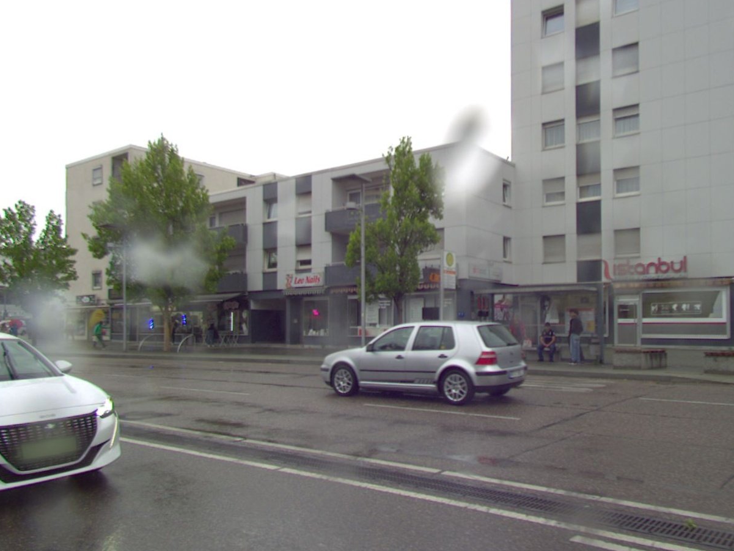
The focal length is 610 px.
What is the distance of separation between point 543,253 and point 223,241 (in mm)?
16819

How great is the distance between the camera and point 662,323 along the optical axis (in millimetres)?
26162

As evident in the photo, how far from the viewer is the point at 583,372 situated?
14.3 m

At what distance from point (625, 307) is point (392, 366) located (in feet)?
71.6

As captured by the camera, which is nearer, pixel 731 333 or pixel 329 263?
pixel 731 333

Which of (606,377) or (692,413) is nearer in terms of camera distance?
(692,413)

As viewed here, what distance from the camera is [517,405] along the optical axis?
32.6 ft

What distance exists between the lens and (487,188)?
28898 mm

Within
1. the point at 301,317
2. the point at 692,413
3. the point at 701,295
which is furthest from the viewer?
the point at 301,317

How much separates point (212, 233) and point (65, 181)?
87.9ft

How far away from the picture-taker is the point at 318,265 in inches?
1274

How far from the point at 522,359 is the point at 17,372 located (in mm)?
6915

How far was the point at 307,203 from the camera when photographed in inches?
1315

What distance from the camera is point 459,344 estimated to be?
34.8 feet

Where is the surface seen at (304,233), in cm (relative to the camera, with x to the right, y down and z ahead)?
(-336, -219, 3327)

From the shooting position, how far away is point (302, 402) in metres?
10.9

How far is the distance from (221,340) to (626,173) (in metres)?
23.9

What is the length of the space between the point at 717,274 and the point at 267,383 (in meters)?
20.1

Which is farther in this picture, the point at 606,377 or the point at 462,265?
the point at 462,265

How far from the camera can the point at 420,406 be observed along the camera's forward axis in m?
9.99

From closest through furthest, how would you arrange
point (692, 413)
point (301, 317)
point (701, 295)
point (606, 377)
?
1. point (692, 413)
2. point (606, 377)
3. point (701, 295)
4. point (301, 317)

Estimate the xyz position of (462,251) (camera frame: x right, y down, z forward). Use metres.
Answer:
(4.26, -1.06, 26.97)

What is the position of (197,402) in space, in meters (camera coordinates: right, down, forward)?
(-3.07, 2.25, 11.13)
